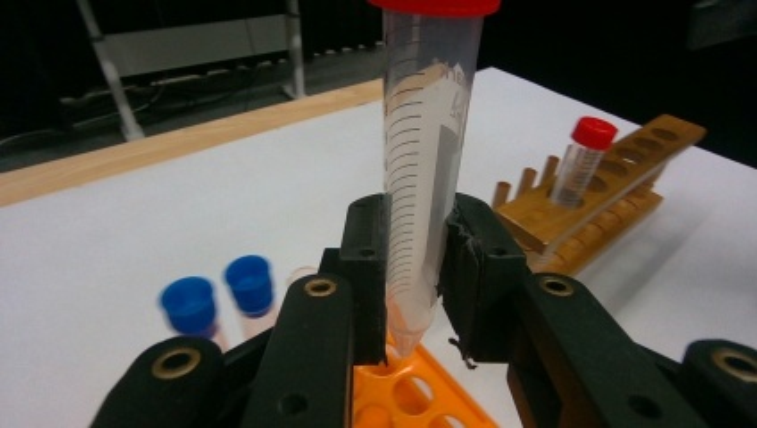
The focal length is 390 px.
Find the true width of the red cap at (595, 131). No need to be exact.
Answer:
roughly 20 mm
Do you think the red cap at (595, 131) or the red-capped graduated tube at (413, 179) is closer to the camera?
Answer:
the red-capped graduated tube
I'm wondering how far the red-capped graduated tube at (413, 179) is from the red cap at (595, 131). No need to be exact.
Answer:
roughly 174 mm
